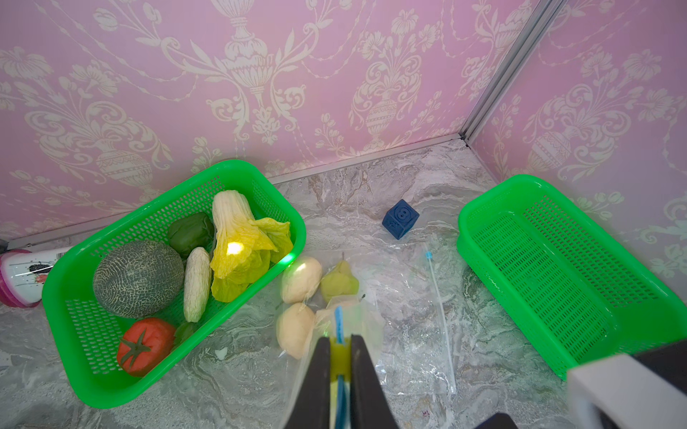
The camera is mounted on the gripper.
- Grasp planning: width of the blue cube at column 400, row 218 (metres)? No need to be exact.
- About 0.07 metres, judging by the image.
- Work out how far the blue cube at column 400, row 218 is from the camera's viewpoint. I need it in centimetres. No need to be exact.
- It's about 53 centimetres away.
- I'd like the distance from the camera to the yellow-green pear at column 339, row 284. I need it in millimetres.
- Close to 441 millimetres.
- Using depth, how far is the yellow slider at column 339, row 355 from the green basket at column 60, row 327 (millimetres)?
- It's about 495 millimetres.
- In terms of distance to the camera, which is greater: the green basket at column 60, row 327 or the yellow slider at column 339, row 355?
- That would be the green basket.
